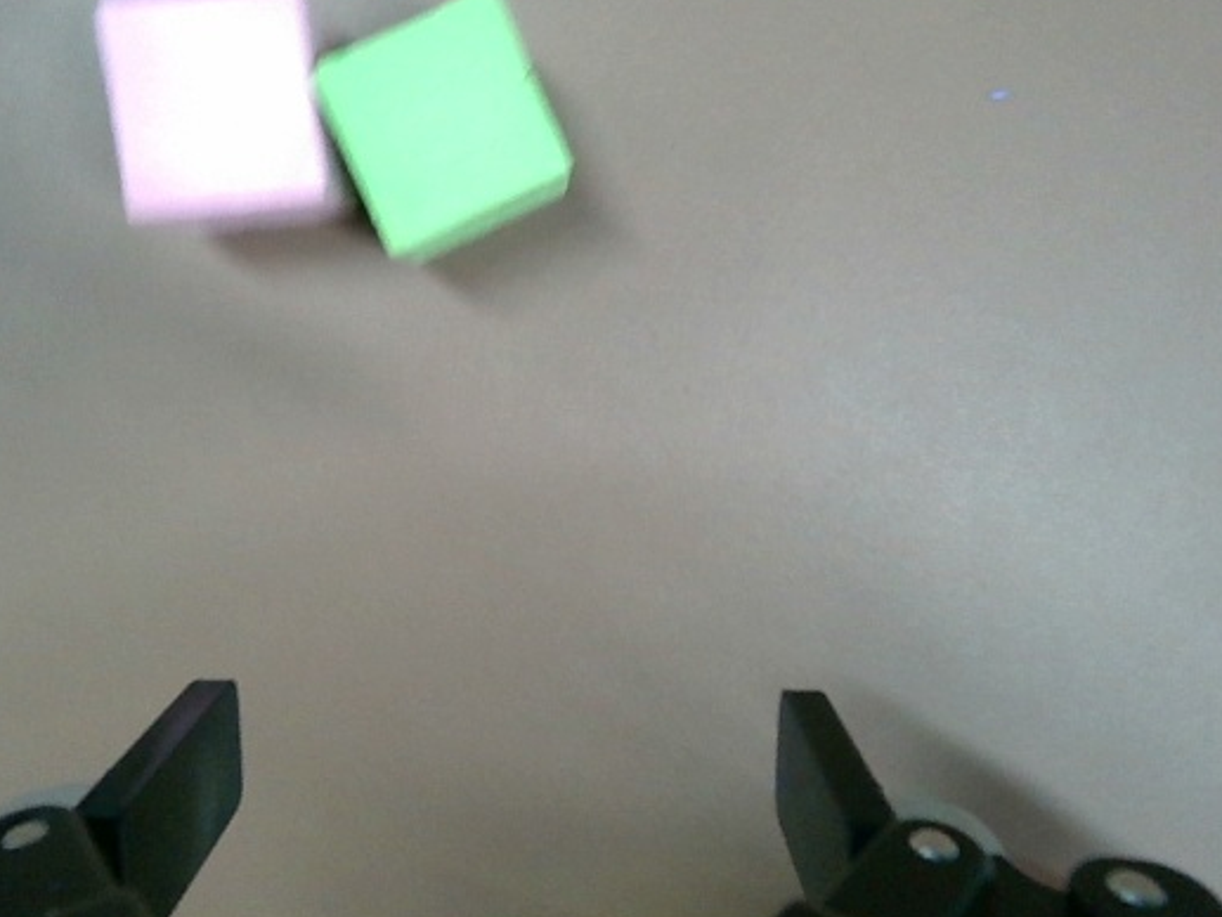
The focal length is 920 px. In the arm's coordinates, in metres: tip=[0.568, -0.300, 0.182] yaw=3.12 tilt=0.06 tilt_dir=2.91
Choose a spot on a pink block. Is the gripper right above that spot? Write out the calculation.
Pink block: at (206, 60)
Where the gripper would land: (510, 503)
Offset right in the image ≈ -0.085 m
Offset up in the image ≈ 0.150 m
Image right, in the arm's axes = (cos(yaw), sin(yaw)) = (cos(3.12), sin(3.12)) = (-1.000, 0.022)
Image up, in the arm's axes = (-sin(yaw), cos(yaw)) = (-0.022, -1.000)
Move = offset right × image right + offset up × image up = -0.085 × (-1.000, 0.022) + 0.150 × (-0.022, -1.000) = (0.082, -0.152) m
Goal = tip + move = (0.568, -0.300) + (0.082, -0.152) = (0.650, -0.452) m
Distance to move = √(0.082² + (-0.152)²) = 0.173 m
Lined up (within 0.02 m)? 0.173 ≥ 0.02, so no
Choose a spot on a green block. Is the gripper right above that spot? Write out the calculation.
Green block: at (436, 109)
Where the gripper would land: (510, 503)
Offset right in the image ≈ -0.019 m
Offset up in the image ≈ 0.135 m
Image right, in the arm's axes = (cos(yaw), sin(yaw)) = (cos(3.12), sin(3.12)) = (-1.000, 0.022)
Image up, in the arm's axes = (-sin(yaw), cos(yaw)) = (-0.022, -1.000)
Move = offset right × image right + offset up × image up = -0.019 × (-1.000, 0.022) + 0.135 × (-0.022, -1.000) = (0.016, -0.135) m
Goal = tip + move = (0.568, -0.300) + (0.016, -0.135) = (0.584, -0.435) m
Distance to move = √(0.016² + (-0.135)²) = 0.136 m
Lined up (within 0.02 m)? 0.136 ≥ 0.02, so no
